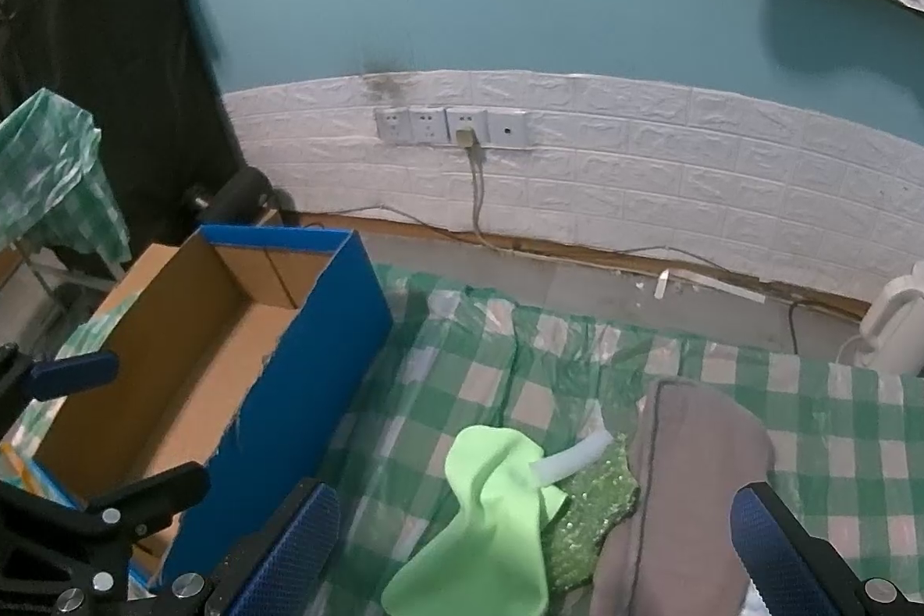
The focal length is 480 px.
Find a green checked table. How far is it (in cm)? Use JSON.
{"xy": [903, 439], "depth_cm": 33.1}
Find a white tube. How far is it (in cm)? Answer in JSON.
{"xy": [571, 459], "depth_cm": 34.0}
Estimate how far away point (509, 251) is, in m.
1.056
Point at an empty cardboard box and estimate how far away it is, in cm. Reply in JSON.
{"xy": [186, 361], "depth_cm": 42.0}
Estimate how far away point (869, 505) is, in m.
0.309
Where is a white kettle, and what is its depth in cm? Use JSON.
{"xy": [911, 315], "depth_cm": 62.2}
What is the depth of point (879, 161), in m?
0.620
